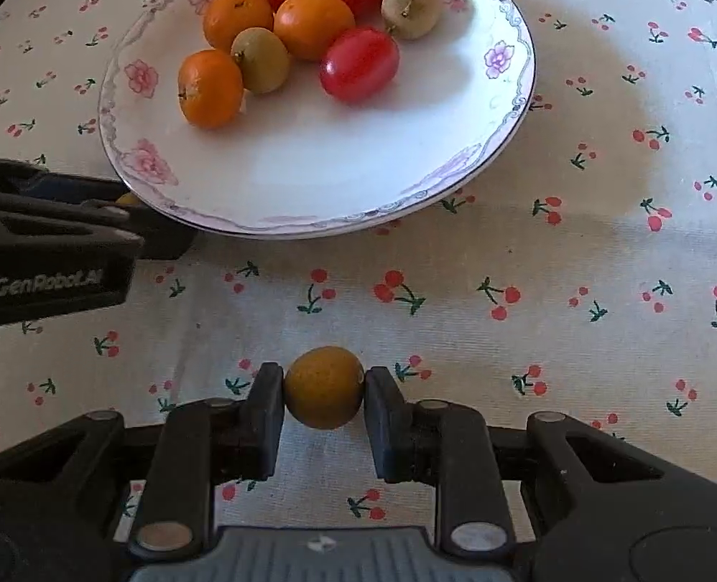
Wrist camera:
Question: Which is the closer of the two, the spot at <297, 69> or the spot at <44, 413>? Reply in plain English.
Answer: From the camera's viewpoint, the closer of the spot at <297, 69> and the spot at <44, 413> is the spot at <44, 413>.

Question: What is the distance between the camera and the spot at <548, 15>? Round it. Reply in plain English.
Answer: Seen from the camera, the spot at <548, 15> lies at a depth of 9 inches.

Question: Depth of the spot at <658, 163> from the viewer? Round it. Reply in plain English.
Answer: From the viewpoint of this photo, the spot at <658, 163> is 8 inches away.

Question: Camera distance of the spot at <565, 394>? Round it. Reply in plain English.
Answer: The depth of the spot at <565, 394> is 7 inches.

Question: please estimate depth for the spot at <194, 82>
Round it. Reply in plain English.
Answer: The z-distance from the camera to the spot at <194, 82> is 8 inches.

